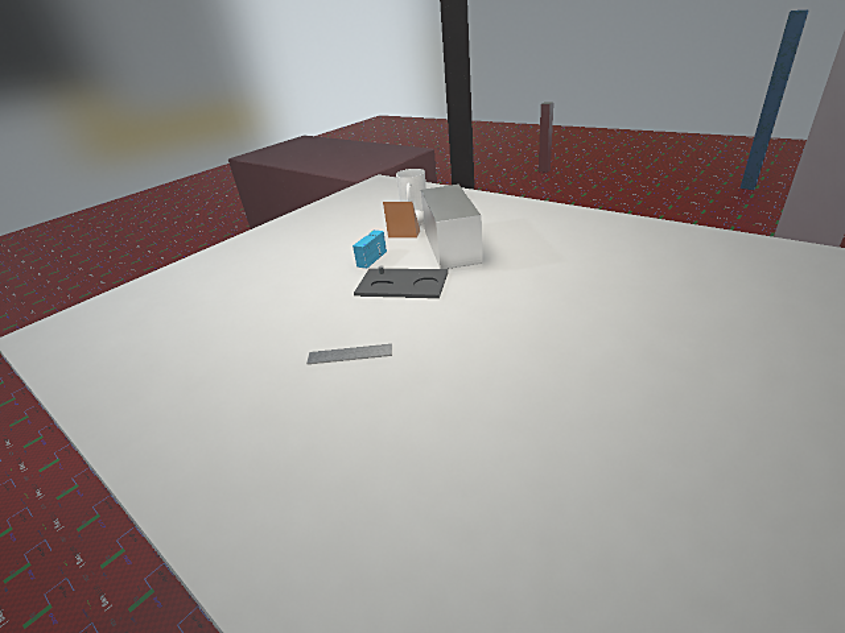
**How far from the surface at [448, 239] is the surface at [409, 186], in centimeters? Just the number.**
32.4

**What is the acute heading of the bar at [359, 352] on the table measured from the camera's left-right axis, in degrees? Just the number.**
2

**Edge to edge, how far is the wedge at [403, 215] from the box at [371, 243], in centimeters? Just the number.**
6.9

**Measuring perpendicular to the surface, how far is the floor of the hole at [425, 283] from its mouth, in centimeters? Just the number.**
0.4

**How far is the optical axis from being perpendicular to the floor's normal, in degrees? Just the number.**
33

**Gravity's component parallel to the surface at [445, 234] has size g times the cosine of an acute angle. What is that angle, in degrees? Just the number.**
0

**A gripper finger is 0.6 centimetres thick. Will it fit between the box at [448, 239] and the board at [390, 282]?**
yes

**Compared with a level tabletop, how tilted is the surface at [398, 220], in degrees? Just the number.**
90

